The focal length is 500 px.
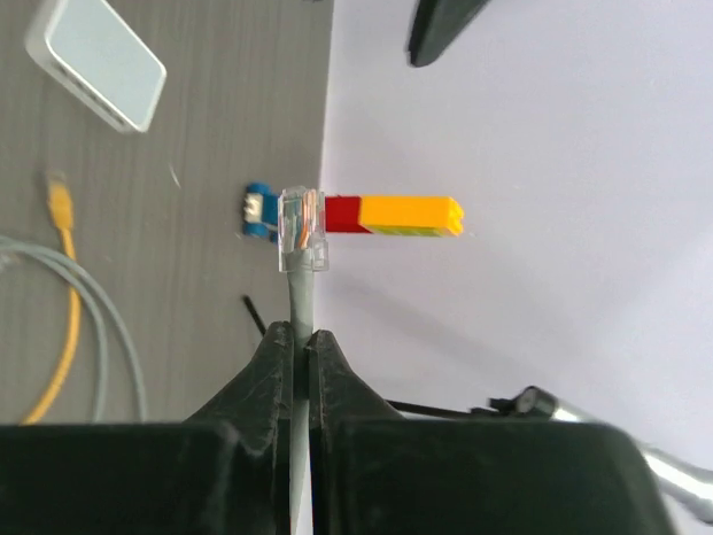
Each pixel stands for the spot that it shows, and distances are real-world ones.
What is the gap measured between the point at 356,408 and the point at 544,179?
2.264ft

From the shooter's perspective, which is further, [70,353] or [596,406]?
[596,406]

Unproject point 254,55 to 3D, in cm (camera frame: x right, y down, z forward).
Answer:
(-12.5, -25.7, 59.8)

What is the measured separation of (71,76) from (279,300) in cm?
39.5

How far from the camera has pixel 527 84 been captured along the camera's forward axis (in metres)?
0.727

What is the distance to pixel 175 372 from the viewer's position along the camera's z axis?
48.3 centimetres

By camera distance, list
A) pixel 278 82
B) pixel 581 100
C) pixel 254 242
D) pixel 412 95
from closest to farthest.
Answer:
pixel 254 242
pixel 278 82
pixel 581 100
pixel 412 95

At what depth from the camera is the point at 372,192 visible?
0.786 m

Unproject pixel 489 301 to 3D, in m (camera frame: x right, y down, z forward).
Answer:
(0.185, 0.048, 0.715)

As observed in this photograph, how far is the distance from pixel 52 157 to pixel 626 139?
2.187ft

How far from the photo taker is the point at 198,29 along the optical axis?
1.630 feet

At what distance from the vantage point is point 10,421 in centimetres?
32.3

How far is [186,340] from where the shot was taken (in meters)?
0.496

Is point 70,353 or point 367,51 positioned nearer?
point 70,353

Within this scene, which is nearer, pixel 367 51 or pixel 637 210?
pixel 637 210

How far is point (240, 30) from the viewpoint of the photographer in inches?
22.35

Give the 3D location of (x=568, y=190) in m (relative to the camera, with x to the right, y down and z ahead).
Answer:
(0.284, -0.104, 0.696)

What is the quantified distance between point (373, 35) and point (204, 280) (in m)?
0.522

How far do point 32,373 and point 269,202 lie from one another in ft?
1.027

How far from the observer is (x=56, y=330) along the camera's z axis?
355mm

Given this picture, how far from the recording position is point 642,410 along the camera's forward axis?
64.2cm

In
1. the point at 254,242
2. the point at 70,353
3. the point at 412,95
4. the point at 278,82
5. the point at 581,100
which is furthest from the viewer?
the point at 412,95

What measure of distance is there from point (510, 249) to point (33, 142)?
586 millimetres
